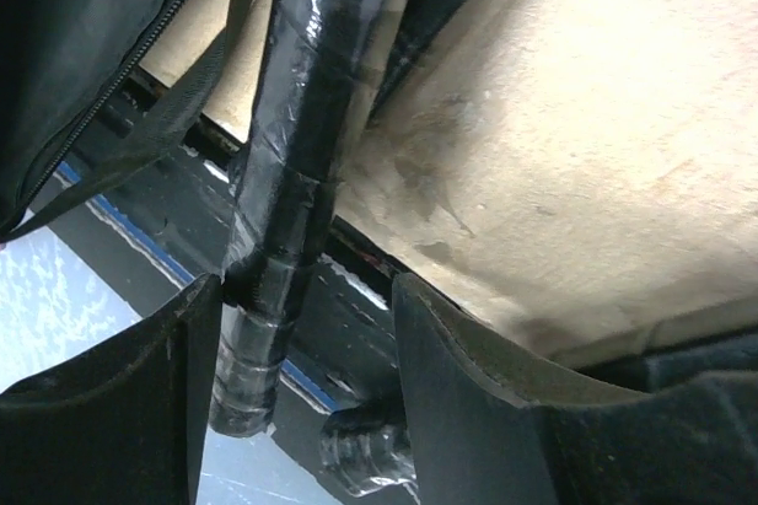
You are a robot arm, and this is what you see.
gripper lateral delta to the black strap located at (156, 134):
2.1 inches to the left
forward distance from the fingertips along the tool axis to the black strap located at (156, 134):
2.3 inches
